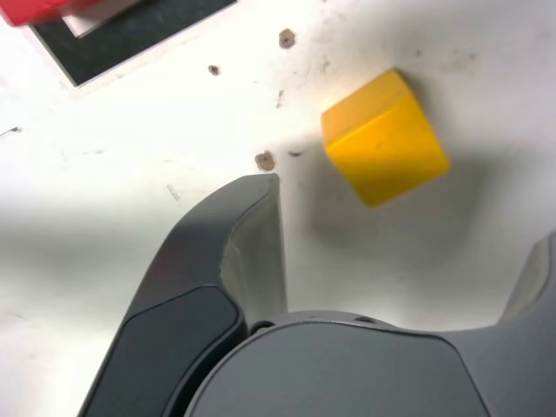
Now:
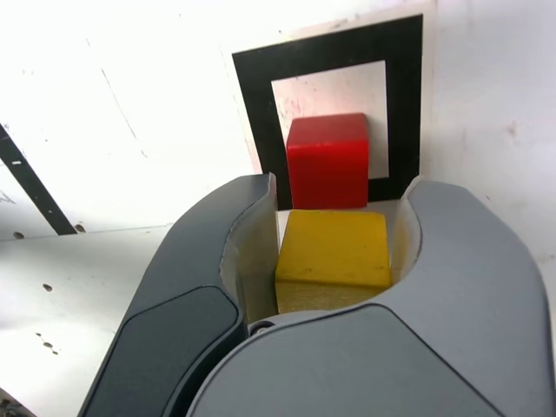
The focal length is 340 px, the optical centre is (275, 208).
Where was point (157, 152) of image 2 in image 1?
out of view
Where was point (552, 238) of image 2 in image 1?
[456, 18]
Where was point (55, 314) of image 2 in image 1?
out of view
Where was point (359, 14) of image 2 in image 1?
out of view
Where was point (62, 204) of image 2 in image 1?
out of view
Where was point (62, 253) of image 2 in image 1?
out of view
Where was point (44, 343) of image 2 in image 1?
out of view
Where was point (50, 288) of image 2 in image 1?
out of view
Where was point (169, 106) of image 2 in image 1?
out of view
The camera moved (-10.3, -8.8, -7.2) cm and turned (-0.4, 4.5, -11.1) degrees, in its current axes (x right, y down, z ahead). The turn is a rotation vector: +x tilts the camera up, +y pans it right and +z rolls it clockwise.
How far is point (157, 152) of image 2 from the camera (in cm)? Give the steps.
Same point in image 1: out of view, so can't triangulate
Depth by eye ≈ 22.5 cm
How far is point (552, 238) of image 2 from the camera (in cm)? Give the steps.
Same point in image 1: (456, 18)
Lens distortion: small
Corrected for the turn = (456, 18) rotated by (0.4, -4.5, 11.1) degrees = (455, 57)
Parallax in y = 57 - 238 = -181 px
Pixels from centre = 57 - 208 = -151 px
Depth = (focal length * move down - pixels from centre * move ahead) / parallax = (340 * (-8.8) - (-151) * (-7.2)) / (-181) = (-2992 - 1087.2) / (-181) = -4079.2 / (-181) = 22.5 cm
